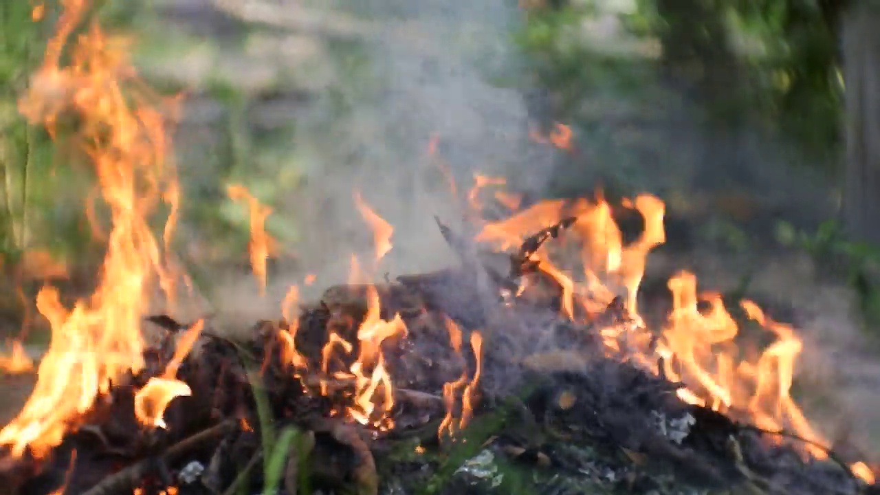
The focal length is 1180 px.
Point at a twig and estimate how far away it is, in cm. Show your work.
Pixel: (806, 441)
Edge pixels: (738, 423), (861, 478)
Size in the image = √((861 - 738)² + (478 - 423)²) = 135 px
Real size ≈ 14.0 cm
Depth = focal length × real size / size in the image = 1180 × 14.0 / 135 = 122.4 cm
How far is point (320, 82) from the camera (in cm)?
182.2
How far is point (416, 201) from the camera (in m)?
1.721
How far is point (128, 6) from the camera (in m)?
1.756
